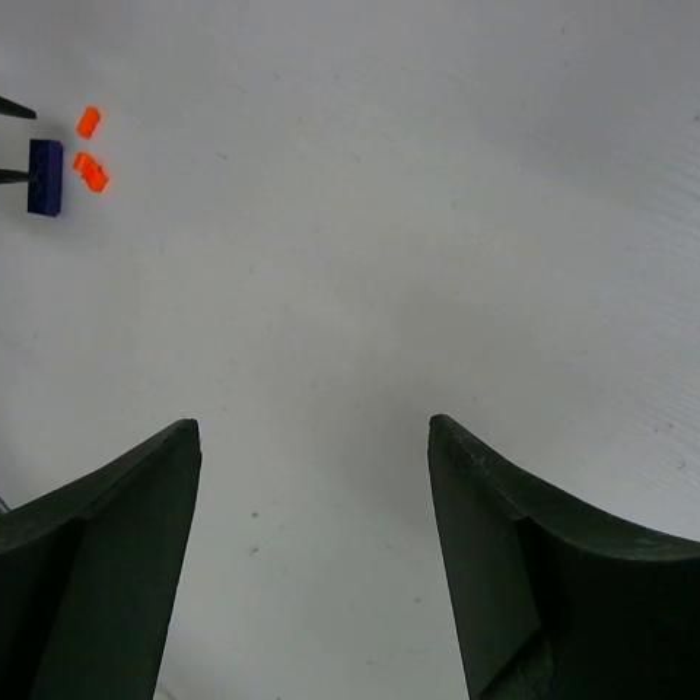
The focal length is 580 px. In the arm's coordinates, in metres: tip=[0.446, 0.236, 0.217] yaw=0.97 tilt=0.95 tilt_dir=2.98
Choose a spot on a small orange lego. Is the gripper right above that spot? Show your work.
Small orange lego: at (89, 120)
Going straight down, the gripper lands at: (504, 375)
Gap right in the image ≈ -0.327 m
Gap up in the image ≈ 0.196 m
Image right, in the arm's axes = (cos(yaw), sin(yaw)) = (cos(0.97), sin(0.97)) = (0.565, 0.825)
Image up, in the arm's axes = (-sin(yaw), cos(yaw)) = (-0.825, 0.565)
Move = gap right · image right + gap up · image up = -0.327 · (0.565, 0.825) + 0.196 · (-0.825, 0.565) = (-0.346, -0.159) m
Goal = tip + move = (0.446, 0.236) + (-0.346, -0.159) = (0.100, 0.077) m
Distance to move = √((-0.346)² + (-0.159)²) = 0.381 m
Lined up (within 0.02 m)? 0.381 ≥ 0.02, so no
